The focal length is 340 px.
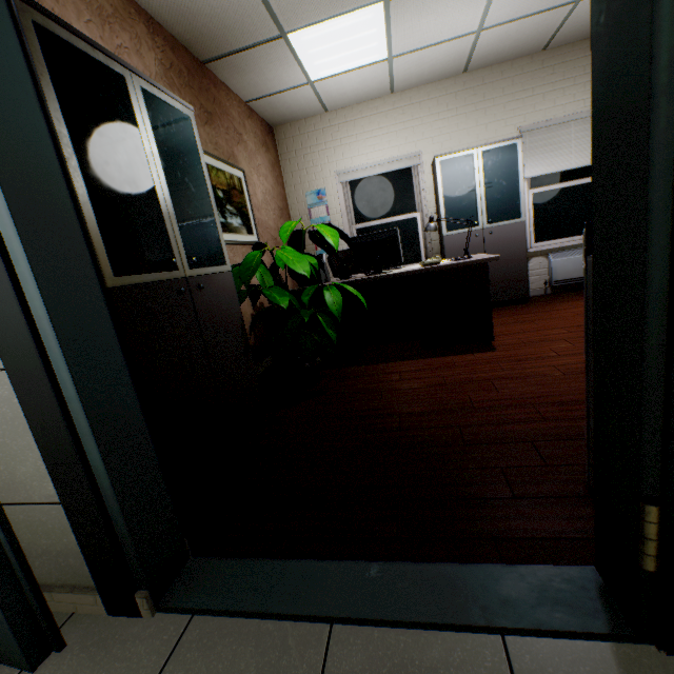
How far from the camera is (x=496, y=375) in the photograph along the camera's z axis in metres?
2.66

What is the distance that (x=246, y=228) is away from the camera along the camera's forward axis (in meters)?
3.99

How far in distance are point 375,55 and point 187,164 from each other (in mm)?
3172

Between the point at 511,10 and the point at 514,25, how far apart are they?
0.36 meters

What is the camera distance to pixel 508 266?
4.77 meters

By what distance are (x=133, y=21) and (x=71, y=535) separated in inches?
135

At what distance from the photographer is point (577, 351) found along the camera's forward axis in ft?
9.34

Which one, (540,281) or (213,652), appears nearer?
(213,652)

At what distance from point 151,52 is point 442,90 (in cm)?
390

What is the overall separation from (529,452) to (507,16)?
180 inches

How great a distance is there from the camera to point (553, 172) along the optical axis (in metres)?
4.80

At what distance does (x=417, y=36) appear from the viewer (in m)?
3.70

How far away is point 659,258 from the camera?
0.66 m

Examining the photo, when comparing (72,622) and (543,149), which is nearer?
(72,622)

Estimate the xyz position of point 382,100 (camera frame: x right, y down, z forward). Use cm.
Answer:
(68, -352, 502)

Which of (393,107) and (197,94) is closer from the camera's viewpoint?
(197,94)

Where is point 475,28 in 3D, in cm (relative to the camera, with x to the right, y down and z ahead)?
(154, -343, 375)

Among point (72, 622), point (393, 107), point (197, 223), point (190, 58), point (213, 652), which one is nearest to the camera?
point (213, 652)

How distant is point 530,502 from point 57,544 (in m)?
1.82

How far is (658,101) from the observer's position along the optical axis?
0.60 metres

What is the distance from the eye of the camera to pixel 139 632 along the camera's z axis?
115cm

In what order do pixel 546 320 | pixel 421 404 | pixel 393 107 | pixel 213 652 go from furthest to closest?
pixel 393 107 > pixel 546 320 > pixel 421 404 > pixel 213 652

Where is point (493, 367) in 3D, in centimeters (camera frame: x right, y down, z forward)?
(132, 25, 284)
